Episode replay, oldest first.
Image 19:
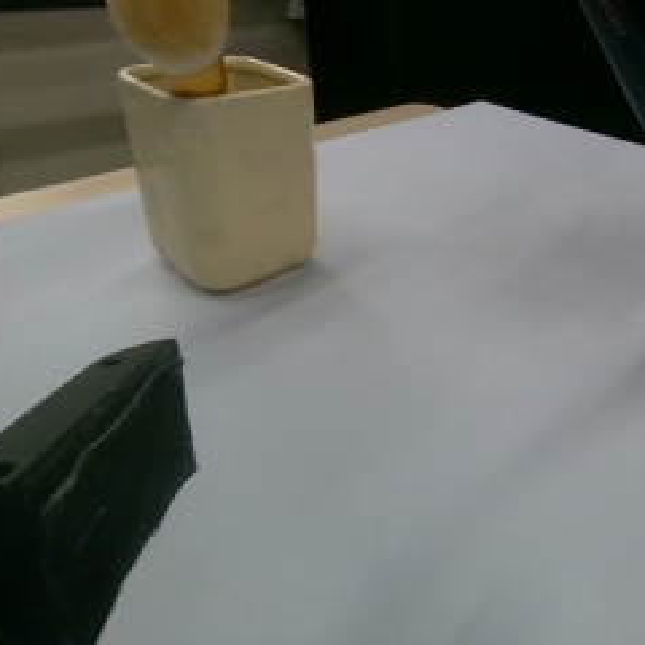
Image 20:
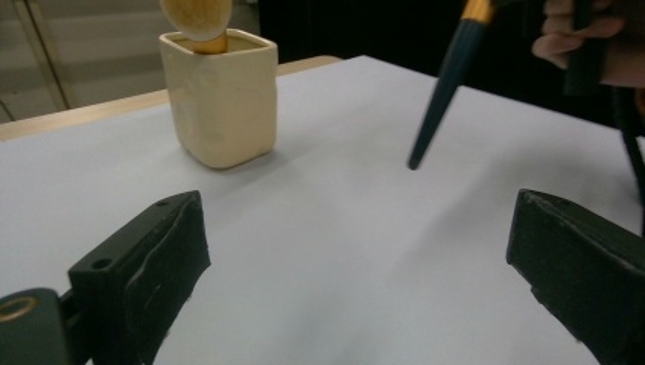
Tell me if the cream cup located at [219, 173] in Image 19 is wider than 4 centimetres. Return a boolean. true
